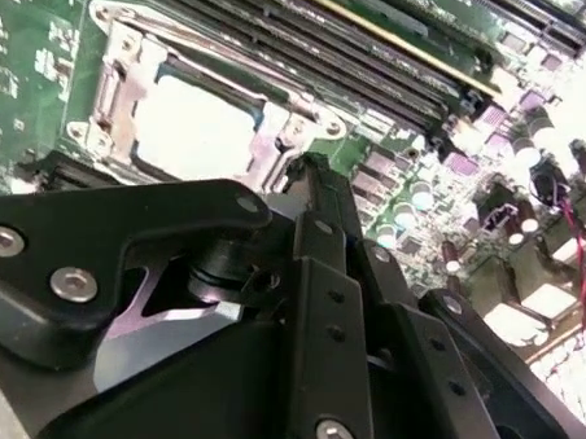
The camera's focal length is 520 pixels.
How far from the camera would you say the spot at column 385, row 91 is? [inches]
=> ~7 inches
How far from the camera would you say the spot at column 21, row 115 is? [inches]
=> ~9 inches
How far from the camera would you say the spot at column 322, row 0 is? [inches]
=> ~6 inches
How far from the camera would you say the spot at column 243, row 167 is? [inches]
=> ~8 inches
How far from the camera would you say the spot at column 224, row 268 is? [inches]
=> ~4 inches
